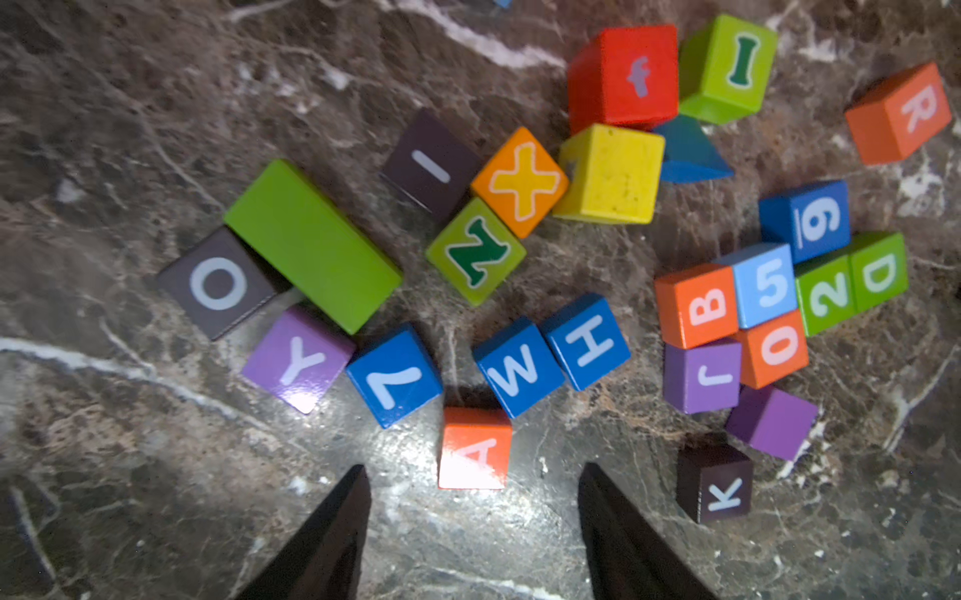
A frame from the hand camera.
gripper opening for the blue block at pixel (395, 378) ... 30 millimetres.
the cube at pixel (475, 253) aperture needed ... 29 millimetres.
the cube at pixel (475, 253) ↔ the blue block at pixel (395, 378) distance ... 57 millimetres.
